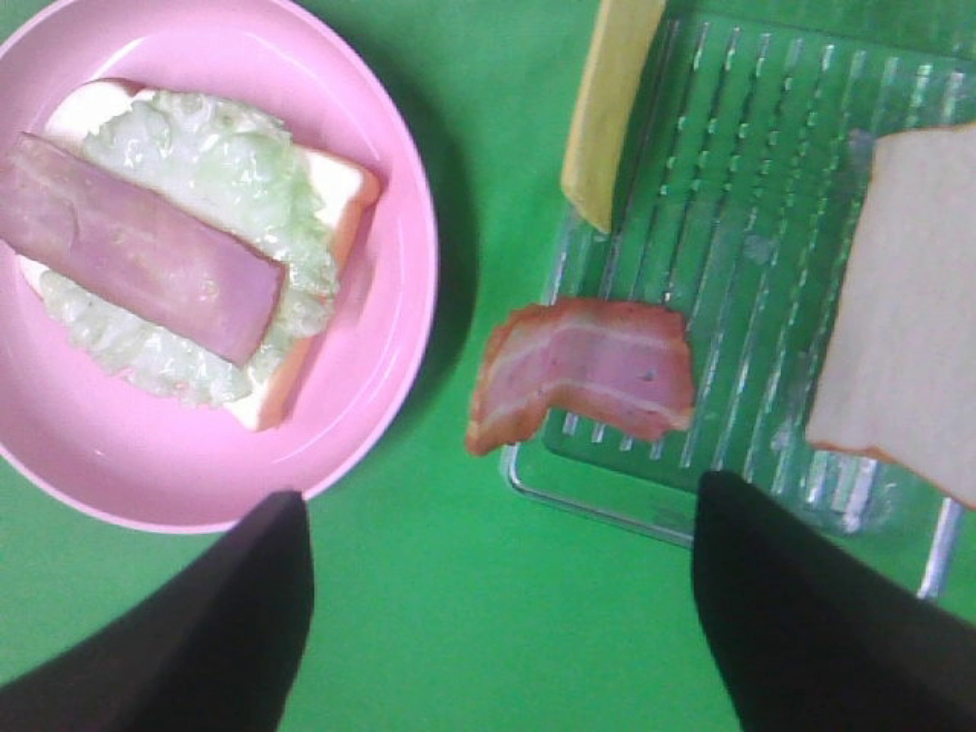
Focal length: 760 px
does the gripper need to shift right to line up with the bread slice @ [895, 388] yep
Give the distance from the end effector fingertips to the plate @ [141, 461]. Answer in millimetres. 239 millimetres away.
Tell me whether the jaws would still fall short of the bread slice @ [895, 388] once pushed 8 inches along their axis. nope
